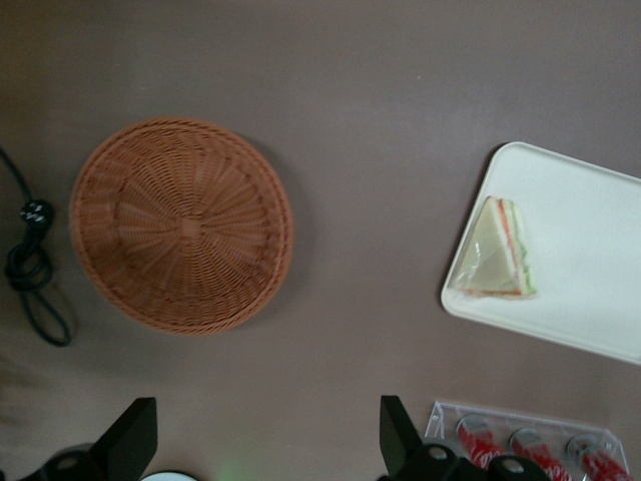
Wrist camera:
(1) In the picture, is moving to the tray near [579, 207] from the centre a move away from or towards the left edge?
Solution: Away from
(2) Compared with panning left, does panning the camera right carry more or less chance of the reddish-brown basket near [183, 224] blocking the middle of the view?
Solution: Less
